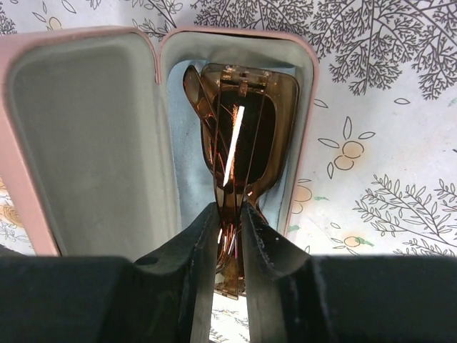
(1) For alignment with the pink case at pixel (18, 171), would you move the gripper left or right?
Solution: Left
